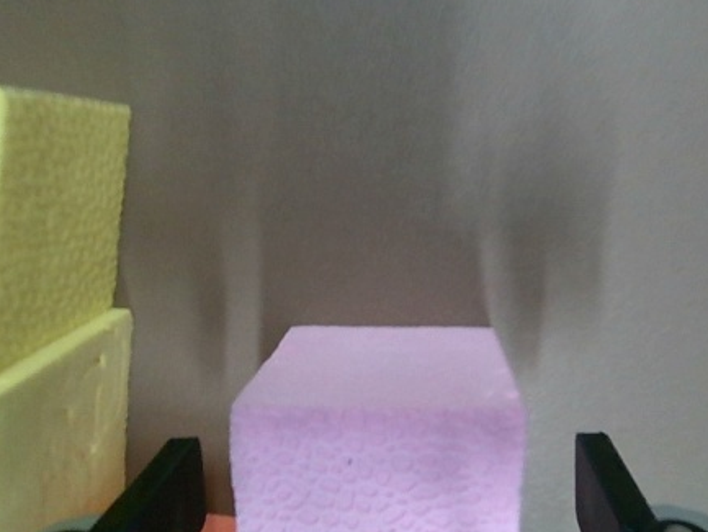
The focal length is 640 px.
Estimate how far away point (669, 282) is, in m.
0.19
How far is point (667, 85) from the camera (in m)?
0.19
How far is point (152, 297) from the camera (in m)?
0.19
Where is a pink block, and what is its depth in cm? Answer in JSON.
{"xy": [380, 473], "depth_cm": 12.9}
